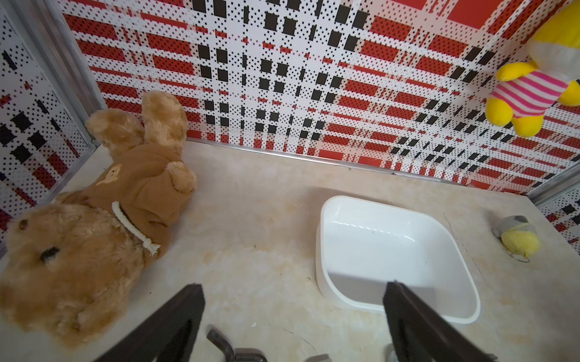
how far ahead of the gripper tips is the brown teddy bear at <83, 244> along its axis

9.2 centimeters

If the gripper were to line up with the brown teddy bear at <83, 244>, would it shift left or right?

Left

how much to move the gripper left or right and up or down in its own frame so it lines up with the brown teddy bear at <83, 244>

Left: 21.0 centimeters, down: 5.9 centimeters

